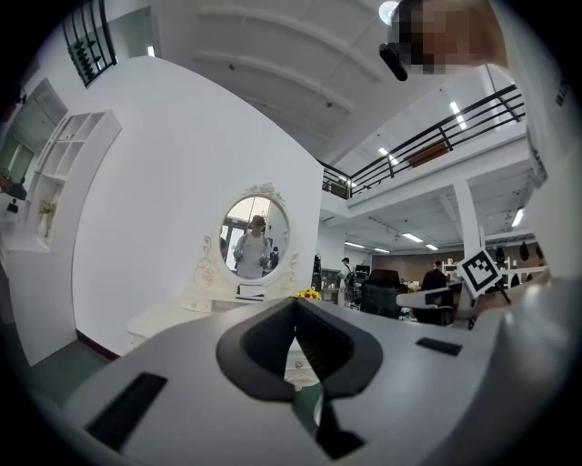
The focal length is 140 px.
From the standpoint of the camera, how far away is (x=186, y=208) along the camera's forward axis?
2.335 feet

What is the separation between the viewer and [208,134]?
2.708 feet

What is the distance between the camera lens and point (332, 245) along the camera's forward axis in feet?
14.593

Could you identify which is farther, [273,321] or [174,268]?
[174,268]

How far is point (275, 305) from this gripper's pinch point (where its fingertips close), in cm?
2.8

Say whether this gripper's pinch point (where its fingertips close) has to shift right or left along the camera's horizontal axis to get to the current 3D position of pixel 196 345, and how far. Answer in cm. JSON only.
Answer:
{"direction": "left", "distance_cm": 5.1}

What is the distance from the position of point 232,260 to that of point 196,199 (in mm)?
446

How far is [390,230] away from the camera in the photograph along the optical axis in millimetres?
4106

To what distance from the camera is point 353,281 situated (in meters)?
3.901

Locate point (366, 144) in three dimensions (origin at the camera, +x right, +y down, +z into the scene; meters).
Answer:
(2.578, -3.090, 3.992)

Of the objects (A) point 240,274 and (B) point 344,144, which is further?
(B) point 344,144

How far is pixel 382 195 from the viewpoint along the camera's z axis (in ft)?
8.424

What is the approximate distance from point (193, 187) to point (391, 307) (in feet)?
6.595

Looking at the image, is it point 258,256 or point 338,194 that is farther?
point 338,194

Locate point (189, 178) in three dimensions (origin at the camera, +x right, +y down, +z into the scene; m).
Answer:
(-0.675, -0.349, 0.737)

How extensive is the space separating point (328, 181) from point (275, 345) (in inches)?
155.39

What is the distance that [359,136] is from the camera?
371.3cm

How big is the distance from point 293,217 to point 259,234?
0.275 metres

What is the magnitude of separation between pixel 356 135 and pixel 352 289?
500.9 centimetres

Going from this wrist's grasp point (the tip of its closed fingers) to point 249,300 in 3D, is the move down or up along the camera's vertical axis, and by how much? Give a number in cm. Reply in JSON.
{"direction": "down", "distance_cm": 33.0}

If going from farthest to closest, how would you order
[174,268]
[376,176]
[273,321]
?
[376,176] > [174,268] > [273,321]

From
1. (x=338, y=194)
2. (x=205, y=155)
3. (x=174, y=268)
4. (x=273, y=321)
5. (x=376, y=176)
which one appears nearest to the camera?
(x=273, y=321)

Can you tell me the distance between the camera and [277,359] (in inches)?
3.02

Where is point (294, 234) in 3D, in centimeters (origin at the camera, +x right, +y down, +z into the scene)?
(0.6, 1.5, 97.8)

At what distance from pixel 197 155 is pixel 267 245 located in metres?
0.817

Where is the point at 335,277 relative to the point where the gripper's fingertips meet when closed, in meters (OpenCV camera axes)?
(1.256, 1.306, 3.839)

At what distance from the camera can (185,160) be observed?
73.5 cm
